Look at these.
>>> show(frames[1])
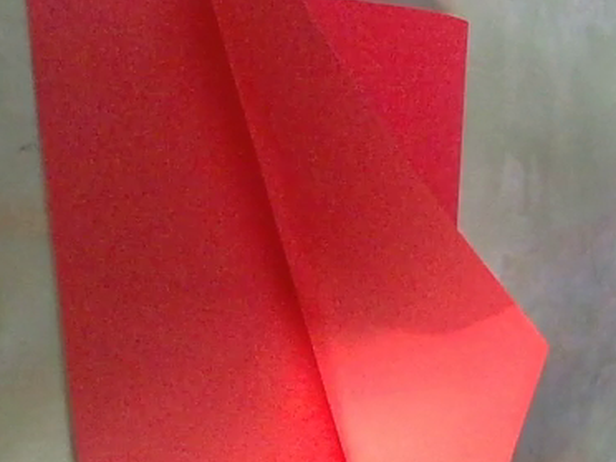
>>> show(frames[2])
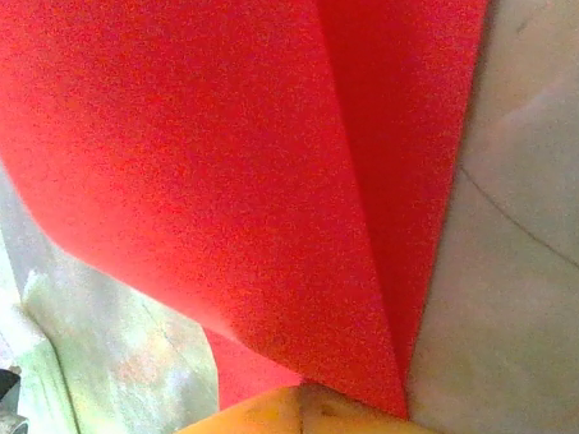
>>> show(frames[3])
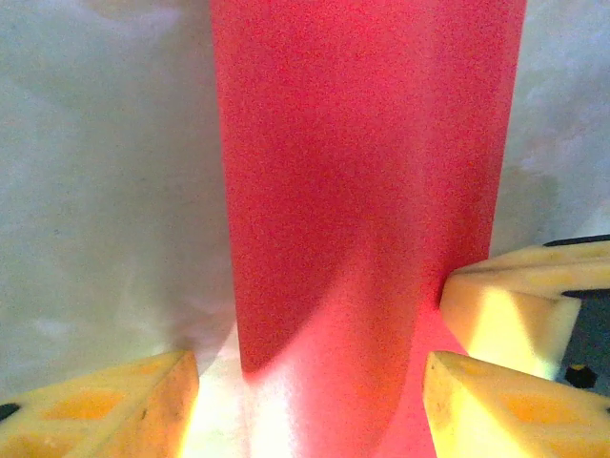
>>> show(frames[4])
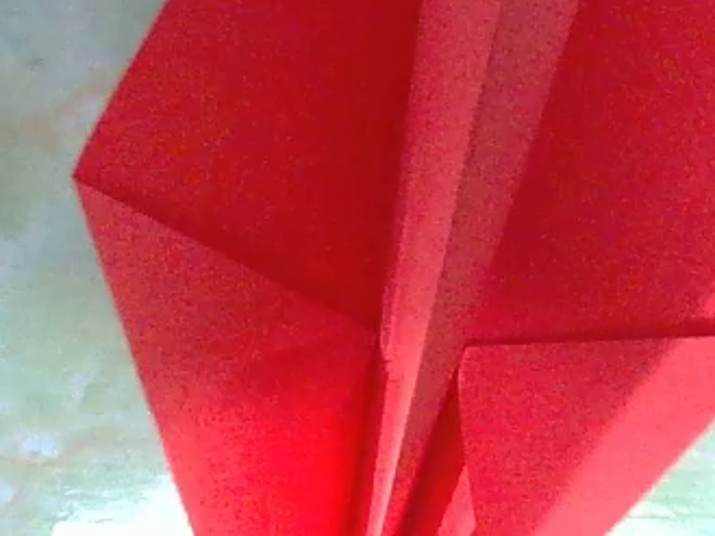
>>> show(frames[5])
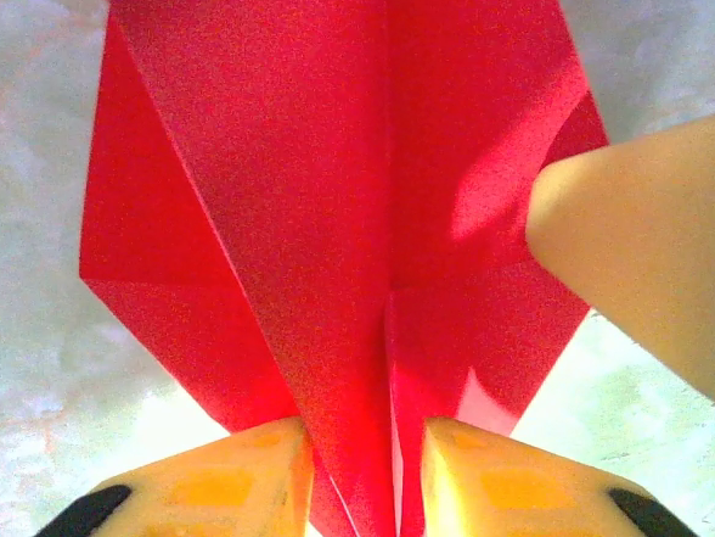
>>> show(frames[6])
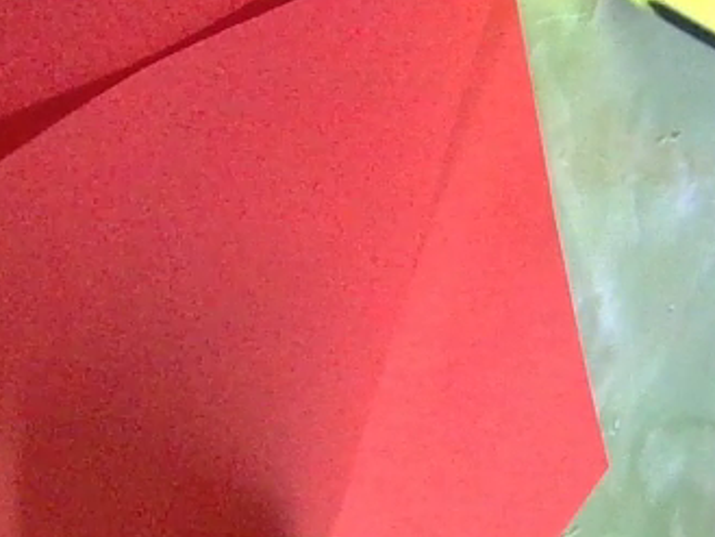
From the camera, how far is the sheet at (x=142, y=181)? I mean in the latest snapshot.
About 7.3 centimetres.
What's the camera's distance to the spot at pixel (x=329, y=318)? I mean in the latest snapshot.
About 9.4 centimetres.
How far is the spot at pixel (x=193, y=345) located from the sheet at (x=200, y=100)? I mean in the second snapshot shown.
About 7.5 centimetres.
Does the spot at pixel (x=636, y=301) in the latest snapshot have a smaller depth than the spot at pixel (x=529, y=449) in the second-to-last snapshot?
No.
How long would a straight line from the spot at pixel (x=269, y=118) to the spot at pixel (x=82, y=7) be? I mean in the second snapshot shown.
About 4.5 centimetres.
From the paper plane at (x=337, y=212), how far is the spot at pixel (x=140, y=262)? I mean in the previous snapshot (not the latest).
About 4.6 centimetres.
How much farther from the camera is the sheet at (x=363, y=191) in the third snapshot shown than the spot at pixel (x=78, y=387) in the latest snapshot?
2.6 centimetres.
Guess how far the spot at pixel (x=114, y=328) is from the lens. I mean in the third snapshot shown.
About 8.3 centimetres.
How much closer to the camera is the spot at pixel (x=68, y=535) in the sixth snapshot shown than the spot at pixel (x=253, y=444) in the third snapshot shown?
3.8 centimetres.
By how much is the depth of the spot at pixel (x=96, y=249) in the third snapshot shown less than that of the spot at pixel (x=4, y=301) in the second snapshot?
21.5 centimetres.
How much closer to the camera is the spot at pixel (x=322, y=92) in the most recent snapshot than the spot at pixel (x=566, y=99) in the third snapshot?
2.9 centimetres.
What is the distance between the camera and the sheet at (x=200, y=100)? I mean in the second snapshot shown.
About 7.6 centimetres.
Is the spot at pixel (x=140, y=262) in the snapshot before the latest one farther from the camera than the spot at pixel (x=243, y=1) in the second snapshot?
Yes.
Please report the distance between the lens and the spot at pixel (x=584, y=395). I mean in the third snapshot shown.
About 6.7 centimetres.
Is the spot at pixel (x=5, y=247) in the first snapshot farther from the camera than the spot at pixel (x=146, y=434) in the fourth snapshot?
No.
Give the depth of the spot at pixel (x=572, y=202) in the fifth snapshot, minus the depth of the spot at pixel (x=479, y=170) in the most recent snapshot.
-3.9 centimetres.
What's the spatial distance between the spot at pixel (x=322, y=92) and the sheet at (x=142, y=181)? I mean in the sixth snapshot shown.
About 2.4 centimetres.
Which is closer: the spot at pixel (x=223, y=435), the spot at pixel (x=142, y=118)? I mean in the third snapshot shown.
The spot at pixel (x=142, y=118).
